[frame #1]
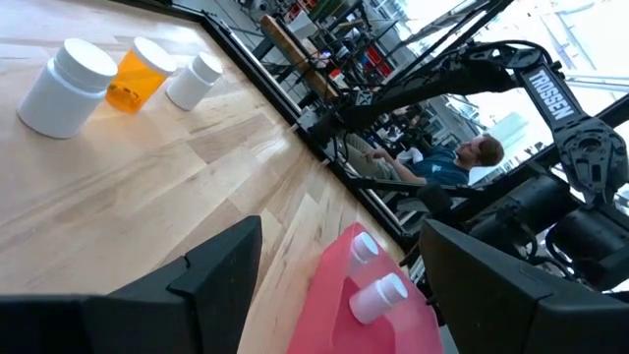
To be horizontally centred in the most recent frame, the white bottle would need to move right.
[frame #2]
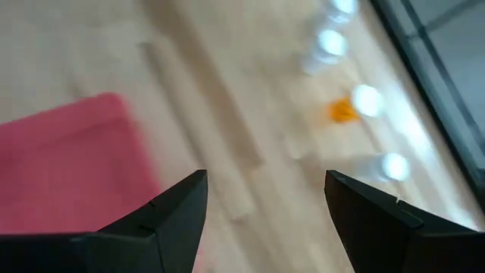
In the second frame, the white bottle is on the right.
